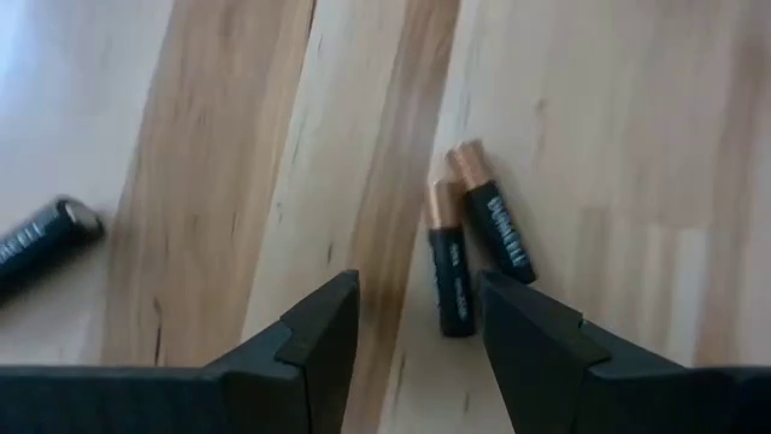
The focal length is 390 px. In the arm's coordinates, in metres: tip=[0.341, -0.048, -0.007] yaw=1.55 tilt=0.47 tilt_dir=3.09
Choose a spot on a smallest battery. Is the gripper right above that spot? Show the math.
Smallest battery: pixel (442, 215)
Where the gripper would land: (422, 288)
Gap right in the image ≈ 0.005 m
Gap up in the image ≈ 0.020 m
Image right, in the arm's axes = (cos(yaw), sin(yaw)) = (cos(1.55), sin(1.55)) = (0.021, 1.000)
Image up, in the arm's axes = (-sin(yaw), cos(yaw)) = (-1.000, 0.021)
Move = gap right × image right + gap up × image up = 0.005 × (0.021, 1.000) + 0.020 × (-1.000, 0.021) = (-0.020, 0.005) m
Target = tip + move = (0.341, -0.048) + (-0.020, 0.005) = (0.321, -0.043) m
Length of the move = √((-0.020)² + 0.005²) = 0.021 m
Lined up (within 0.02 m)? 0.021 ≥ 0.02, so no
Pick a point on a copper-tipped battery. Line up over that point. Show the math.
Copper-tipped battery: pixel (490, 218)
Where the gripper would land: (422, 288)
Gap right in the image ≈ 0.018 m
Gap up in the image ≈ 0.018 m
Image right, in the arm's axes = (cos(yaw), sin(yaw)) = (cos(1.55), sin(1.55)) = (0.021, 1.000)
Image up, in the arm's axes = (-sin(yaw), cos(yaw)) = (-1.000, 0.021)
Move = gap right × image right + gap up × image up = 0.018 × (0.021, 1.000) + 0.018 × (-1.000, 0.021) = (-0.018, 0.018) m
Target = tip + move = (0.341, -0.048) + (-0.018, 0.018) = (0.323, -0.030) m
Length of the move = √((-0.018)² + 0.018²) = 0.025 m
Lined up to begin with (within 0.02 m)? 0.025 ≥ 0.02, so no
